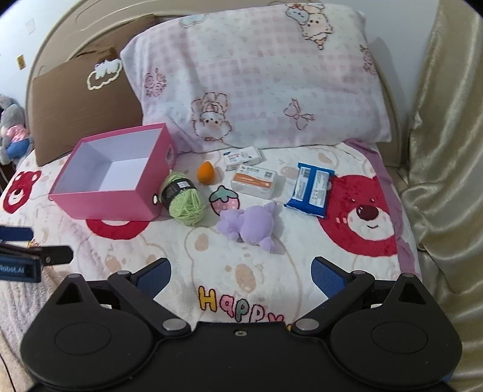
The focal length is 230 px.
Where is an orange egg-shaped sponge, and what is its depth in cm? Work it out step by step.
Location: (206, 172)
Edges: (206, 161), (206, 184)
Size in the image = 184 − 161 = 23 px
Real size ≈ 5.2 cm
Depth = focal length × real size ÷ size in the image = 230 × 5.2 ÷ 23 = 52.0 cm
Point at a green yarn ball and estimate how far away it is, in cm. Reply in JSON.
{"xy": [184, 200], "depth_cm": 39.3}
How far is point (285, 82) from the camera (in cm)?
45.6
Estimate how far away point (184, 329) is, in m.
0.06
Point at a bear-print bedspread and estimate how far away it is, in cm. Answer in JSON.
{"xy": [362, 229], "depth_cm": 38.3}
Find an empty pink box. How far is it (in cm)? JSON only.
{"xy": [103, 205], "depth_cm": 41.0}
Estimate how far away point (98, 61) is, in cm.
47.8
